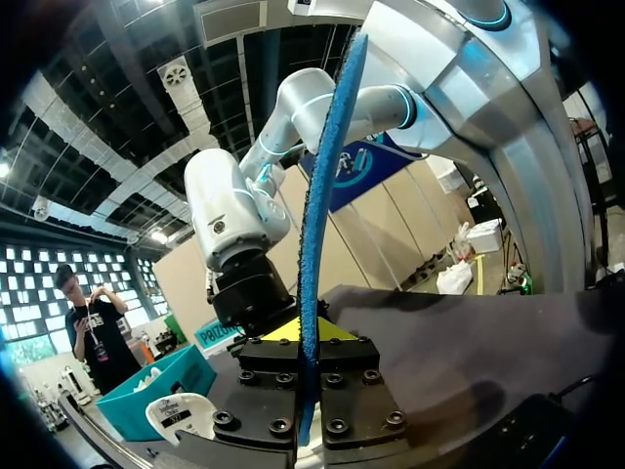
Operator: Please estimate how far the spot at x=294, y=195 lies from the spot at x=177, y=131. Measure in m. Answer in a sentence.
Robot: The spot at x=177, y=131 lies at a distance from the spot at x=294, y=195 of about 4.14 m.
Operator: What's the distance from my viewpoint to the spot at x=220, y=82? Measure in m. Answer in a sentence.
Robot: The camera depth at the spot at x=220, y=82 is 3.37 m.
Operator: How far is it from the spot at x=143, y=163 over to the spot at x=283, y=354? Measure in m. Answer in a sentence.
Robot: The 3D distance between the spot at x=143, y=163 and the spot at x=283, y=354 comes to 5.78 m.
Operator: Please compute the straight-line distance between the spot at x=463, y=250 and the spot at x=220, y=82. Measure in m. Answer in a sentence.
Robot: The vector from the spot at x=463, y=250 to the spot at x=220, y=82 has a length of 5.51 m.
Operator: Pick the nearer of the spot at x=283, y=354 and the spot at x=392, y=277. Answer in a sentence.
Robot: Out of the spot at x=283, y=354 and the spot at x=392, y=277, closest to the camera is the spot at x=283, y=354.
